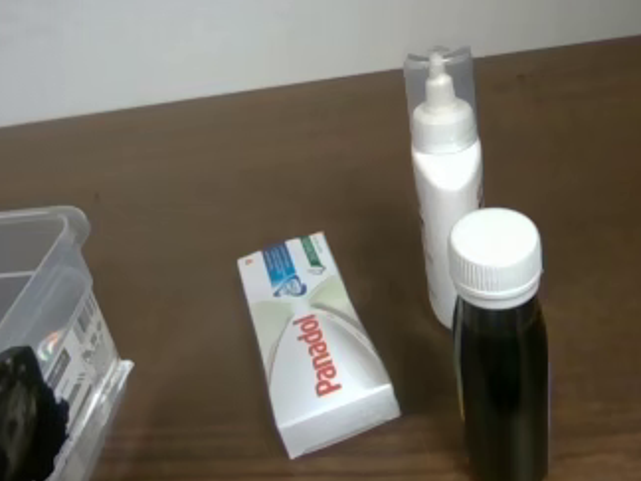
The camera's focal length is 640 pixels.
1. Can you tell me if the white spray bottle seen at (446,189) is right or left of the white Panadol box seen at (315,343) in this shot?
Right.
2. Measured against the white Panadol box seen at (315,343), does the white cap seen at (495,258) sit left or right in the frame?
Right.
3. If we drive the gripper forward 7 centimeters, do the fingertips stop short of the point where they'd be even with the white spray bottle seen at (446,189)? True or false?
True.
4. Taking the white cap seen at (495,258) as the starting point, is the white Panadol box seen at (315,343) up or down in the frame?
Down.
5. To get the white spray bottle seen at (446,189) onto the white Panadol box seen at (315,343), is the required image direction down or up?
Down.
